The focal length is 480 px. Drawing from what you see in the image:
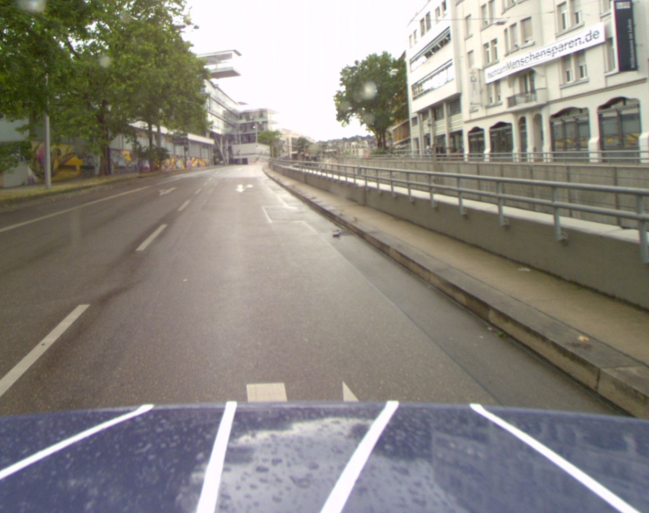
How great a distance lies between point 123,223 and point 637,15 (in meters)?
30.3

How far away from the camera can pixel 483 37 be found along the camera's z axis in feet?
140

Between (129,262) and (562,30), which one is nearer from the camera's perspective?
(129,262)

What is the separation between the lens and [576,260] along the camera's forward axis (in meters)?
5.16

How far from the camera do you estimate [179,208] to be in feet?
49.7

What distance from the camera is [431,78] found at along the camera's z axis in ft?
179

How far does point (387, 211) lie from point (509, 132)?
35110mm

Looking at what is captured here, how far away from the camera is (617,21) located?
2788cm

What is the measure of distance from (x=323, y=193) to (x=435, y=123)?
1750 inches

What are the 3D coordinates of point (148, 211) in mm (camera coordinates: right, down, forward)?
(-5560, -1322, 14220)

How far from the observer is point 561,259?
529cm

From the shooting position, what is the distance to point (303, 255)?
816 cm

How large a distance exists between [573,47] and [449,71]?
18262 millimetres

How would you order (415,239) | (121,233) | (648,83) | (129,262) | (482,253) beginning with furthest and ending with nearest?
(648,83), (121,233), (415,239), (129,262), (482,253)

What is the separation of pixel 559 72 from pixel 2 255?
3664 centimetres

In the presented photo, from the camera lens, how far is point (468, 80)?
46331 millimetres

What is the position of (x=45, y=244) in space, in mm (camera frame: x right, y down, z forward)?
(-5811, -166, 9135)

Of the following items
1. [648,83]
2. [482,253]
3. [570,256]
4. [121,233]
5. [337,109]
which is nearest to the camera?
[570,256]

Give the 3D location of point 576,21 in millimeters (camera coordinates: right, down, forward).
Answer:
(16079, -15432, 32486)

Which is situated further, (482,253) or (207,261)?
(207,261)

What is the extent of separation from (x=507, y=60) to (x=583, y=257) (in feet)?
132

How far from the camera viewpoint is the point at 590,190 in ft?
55.5
